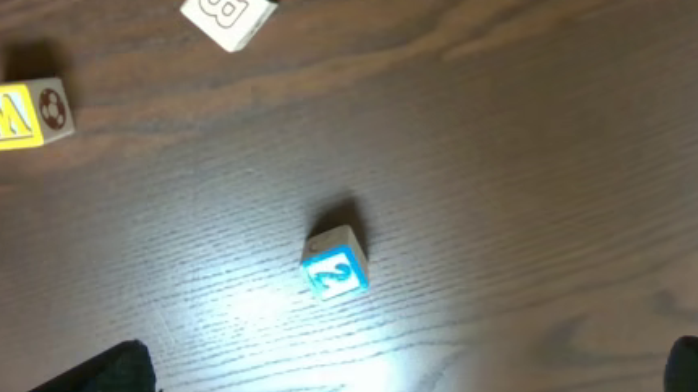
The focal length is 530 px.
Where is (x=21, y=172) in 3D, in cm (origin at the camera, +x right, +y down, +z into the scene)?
(-17.8, -1.3, 30.5)

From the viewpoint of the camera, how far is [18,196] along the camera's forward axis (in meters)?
0.309

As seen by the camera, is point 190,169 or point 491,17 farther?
point 190,169

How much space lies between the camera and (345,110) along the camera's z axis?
0.290 metres

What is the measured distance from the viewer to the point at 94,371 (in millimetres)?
86

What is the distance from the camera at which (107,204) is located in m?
0.310

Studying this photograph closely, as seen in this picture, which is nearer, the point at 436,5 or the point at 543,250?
the point at 436,5

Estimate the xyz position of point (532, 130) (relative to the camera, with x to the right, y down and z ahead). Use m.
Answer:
(0.105, -0.037, 0.291)

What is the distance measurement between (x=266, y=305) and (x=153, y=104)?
0.133 m

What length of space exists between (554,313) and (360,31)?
0.212 m

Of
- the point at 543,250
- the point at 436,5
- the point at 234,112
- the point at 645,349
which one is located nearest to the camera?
the point at 436,5

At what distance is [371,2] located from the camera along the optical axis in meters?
0.272

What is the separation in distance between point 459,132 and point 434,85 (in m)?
0.030

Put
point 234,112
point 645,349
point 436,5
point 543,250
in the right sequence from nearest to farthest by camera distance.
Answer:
point 436,5 → point 234,112 → point 543,250 → point 645,349

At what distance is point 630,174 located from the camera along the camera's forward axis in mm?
297

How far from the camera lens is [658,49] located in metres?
0.275

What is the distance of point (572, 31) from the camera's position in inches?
10.77

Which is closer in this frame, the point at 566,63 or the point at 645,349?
the point at 566,63

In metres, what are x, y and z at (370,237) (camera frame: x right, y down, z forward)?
(0.013, 0.024, 0.313)

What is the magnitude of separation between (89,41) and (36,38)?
26 millimetres

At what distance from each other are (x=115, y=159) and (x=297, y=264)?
4.57 inches

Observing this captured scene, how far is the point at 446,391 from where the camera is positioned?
346mm

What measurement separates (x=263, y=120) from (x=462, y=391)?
0.712ft
